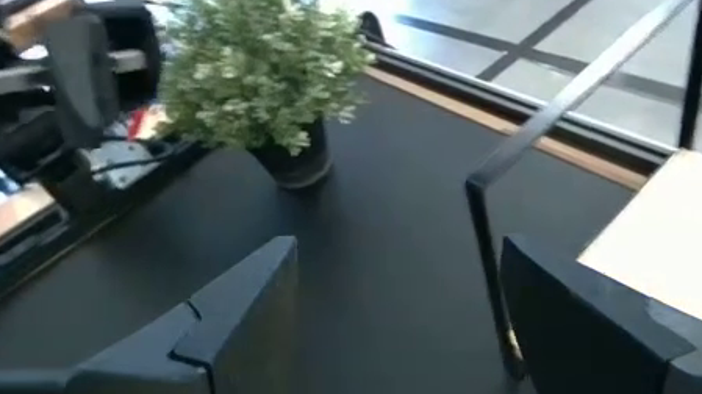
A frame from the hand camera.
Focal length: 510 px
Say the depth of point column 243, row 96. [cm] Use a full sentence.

Point column 243, row 96 lies at roughly 39cm from the camera.

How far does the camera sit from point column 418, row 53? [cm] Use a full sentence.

Relative to the camera, point column 418, row 53 sits at a depth of 228cm.

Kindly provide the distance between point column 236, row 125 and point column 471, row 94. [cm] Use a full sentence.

The real-world distance between point column 236, row 125 and point column 471, row 94 is approximately 26cm.

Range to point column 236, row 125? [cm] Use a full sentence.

Measured from the camera, point column 236, row 125 is 40cm away.

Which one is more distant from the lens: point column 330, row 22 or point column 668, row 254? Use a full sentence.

From the camera's viewpoint, the farther of point column 330, row 22 and point column 668, row 254 is point column 330, row 22.

